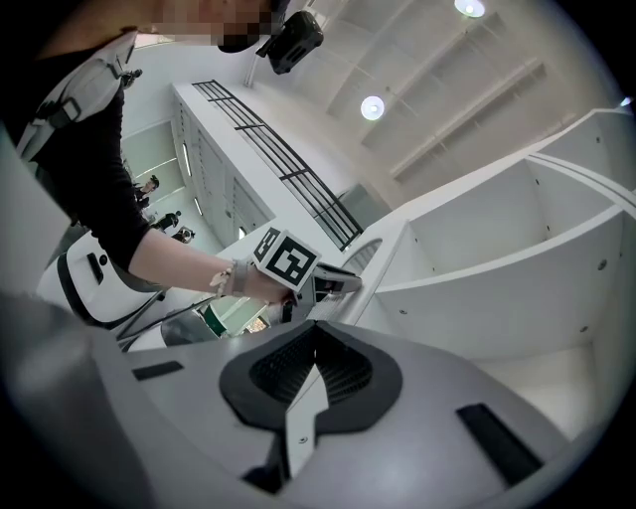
Is the camera closer to the spot at (380,147) than to the spot at (299,300)? Yes or no? -> no
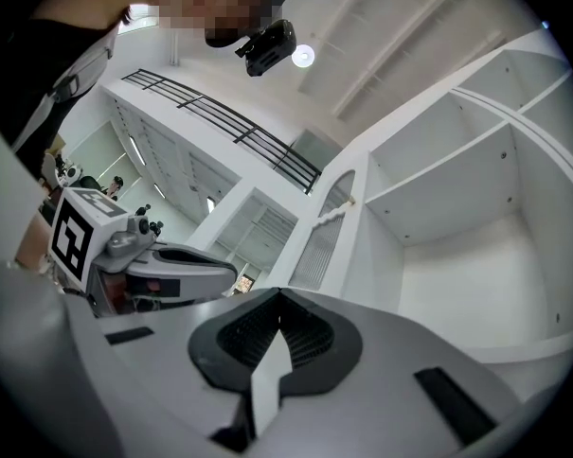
Is the camera closer to the spot at (384,134) than to the spot at (301,221)? Yes or no? -> yes
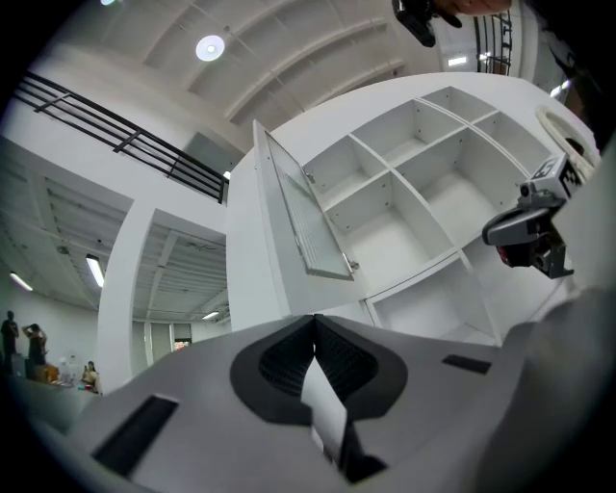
Is the camera closer to the spot at (440,222) than to the spot at (194,214)? Yes or no? -> yes
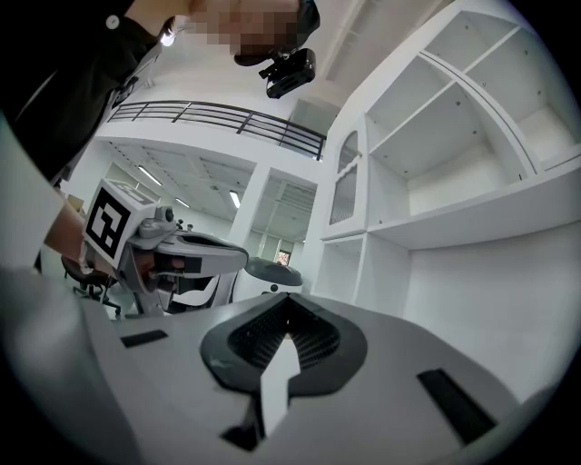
Is the camera closer to the spot at (177,232) than to the spot at (388,193)? Yes or no? -> yes
